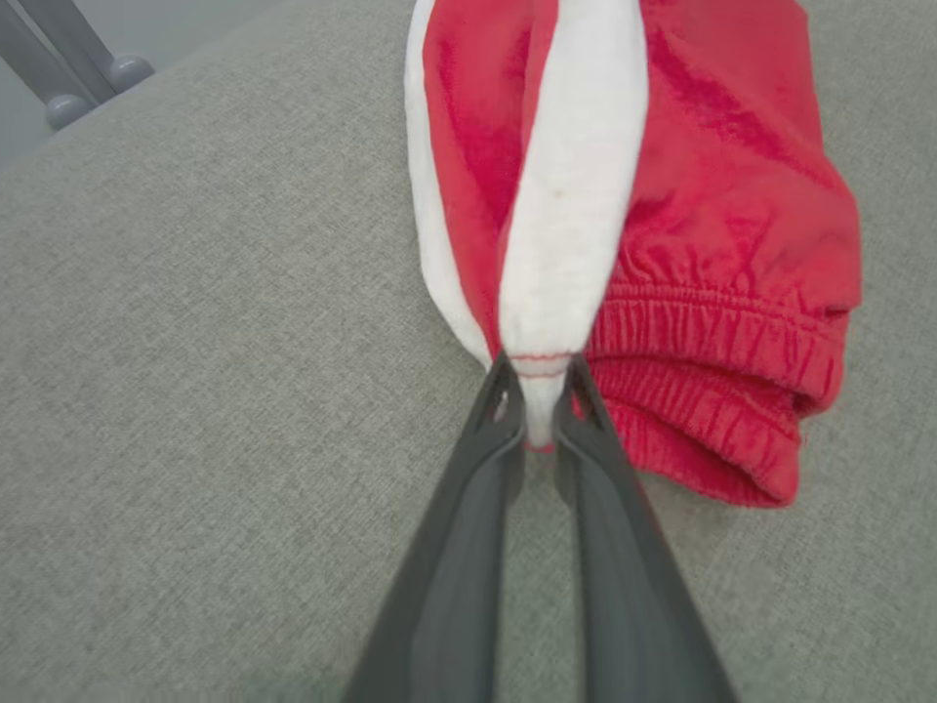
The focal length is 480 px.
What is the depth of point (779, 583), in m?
0.135
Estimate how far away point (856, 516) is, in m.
0.145
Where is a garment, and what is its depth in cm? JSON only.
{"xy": [669, 284], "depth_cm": 11.8}
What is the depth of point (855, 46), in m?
0.256
